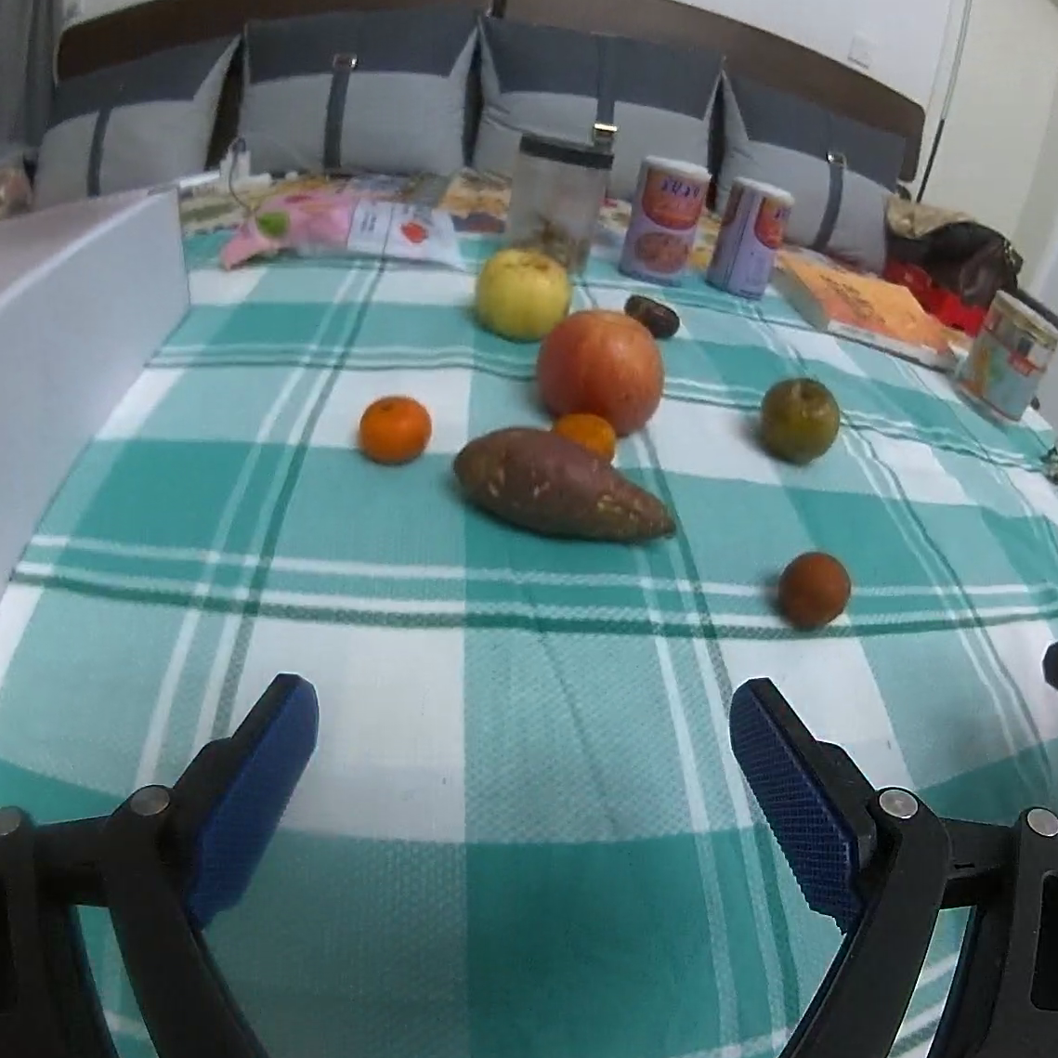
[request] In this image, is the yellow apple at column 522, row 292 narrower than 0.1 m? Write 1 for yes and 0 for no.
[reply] 1
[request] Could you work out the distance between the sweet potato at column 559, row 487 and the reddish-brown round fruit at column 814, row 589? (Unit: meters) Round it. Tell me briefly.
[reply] That's roughly 0.11 m.
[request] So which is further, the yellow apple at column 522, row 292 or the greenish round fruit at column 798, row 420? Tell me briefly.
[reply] The yellow apple is deeper.
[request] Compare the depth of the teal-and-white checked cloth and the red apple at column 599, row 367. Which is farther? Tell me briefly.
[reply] Looks like the red apple.
